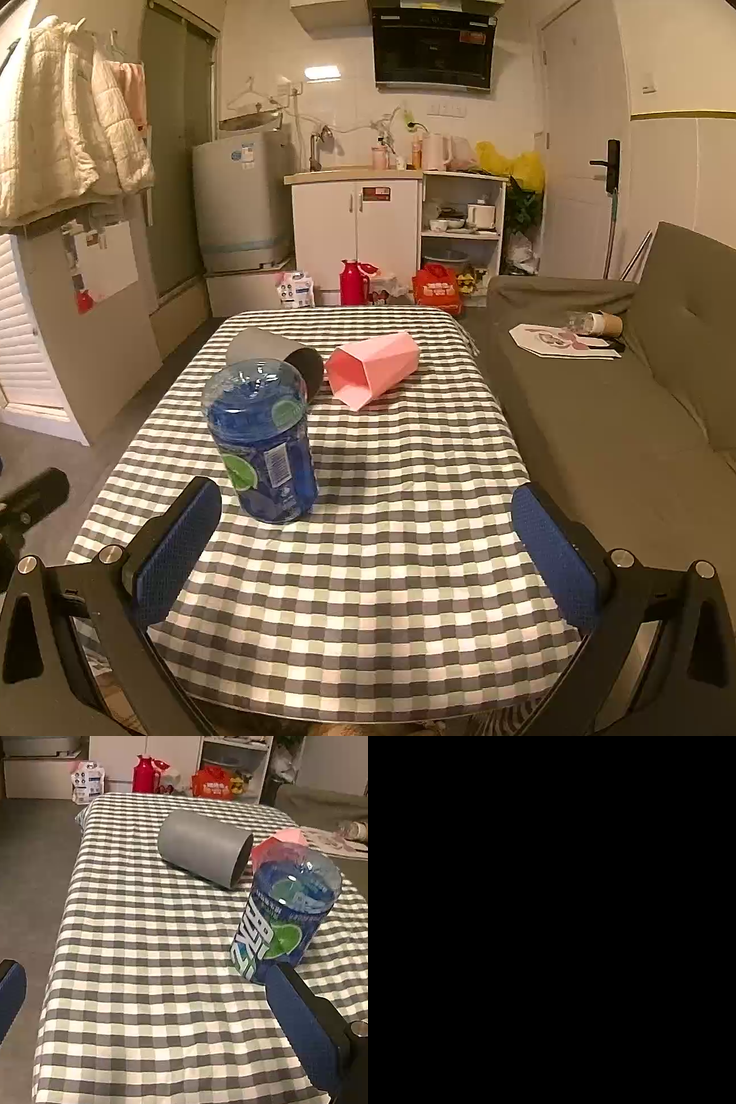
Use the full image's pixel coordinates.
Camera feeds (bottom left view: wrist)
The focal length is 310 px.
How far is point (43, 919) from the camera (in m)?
1.006
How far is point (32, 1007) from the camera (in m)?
0.724
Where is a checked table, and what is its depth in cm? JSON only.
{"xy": [157, 987], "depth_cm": 24.2}
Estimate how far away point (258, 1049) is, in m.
0.195
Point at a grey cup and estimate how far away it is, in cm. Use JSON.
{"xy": [205, 847], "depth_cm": 34.0}
